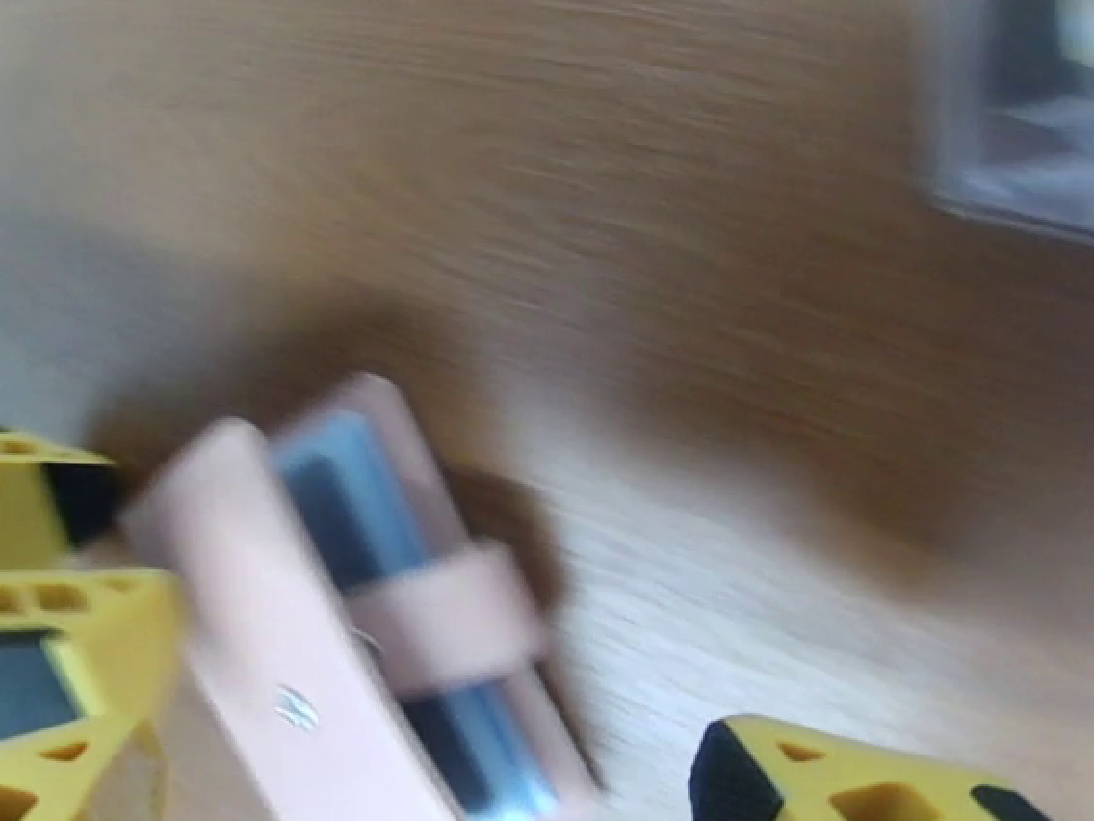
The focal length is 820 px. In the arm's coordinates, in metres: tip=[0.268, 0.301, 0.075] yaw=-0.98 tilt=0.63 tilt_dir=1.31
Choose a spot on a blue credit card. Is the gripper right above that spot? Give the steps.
Blue credit card: pixel (339, 476)
Where the gripper would land: (620, 581)
Offset right in the picture ≈ -0.056 m
Offset up in the picture ≈ 0.019 m
Picture right, in the arm's axes = (cos(yaw), sin(yaw)) = (cos(-0.98), sin(-0.98)) = (0.557, -0.830)
Picture up, in the arm's axes = (-sin(yaw), cos(yaw)) = (0.830, 0.557)
Move = offset right × picture right + offset up × picture up = -0.056 × (0.557, -0.830) + 0.019 × (0.830, 0.557) = (-0.015, 0.057) m
Goal = tip + move = (0.268, 0.301) + (-0.015, 0.057) = (0.253, 0.358) m
Distance to move = √((-0.015)² + 0.057²) = 0.059 m
Lined up (within 0.02 m)? 0.059 ≥ 0.02, so no
